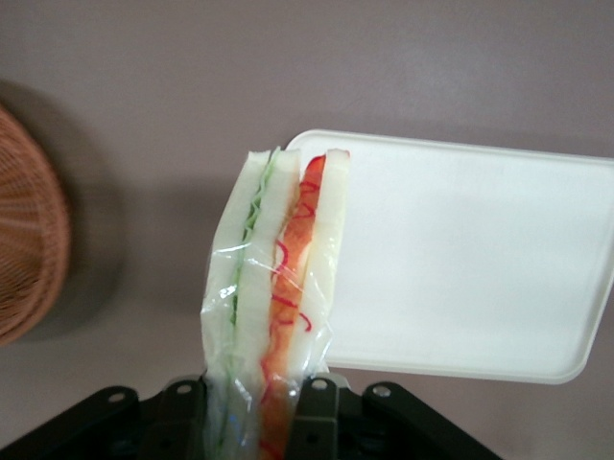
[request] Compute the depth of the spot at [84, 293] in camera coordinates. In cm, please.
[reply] 42.9 centimeters
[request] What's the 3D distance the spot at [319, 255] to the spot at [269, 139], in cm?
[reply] 26.5 centimeters
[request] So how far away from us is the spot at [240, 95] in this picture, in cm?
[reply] 37.4 centimeters
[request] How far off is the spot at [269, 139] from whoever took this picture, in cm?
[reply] 38.5 centimeters
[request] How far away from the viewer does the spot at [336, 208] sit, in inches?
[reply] 6.3 inches
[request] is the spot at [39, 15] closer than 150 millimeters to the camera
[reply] no
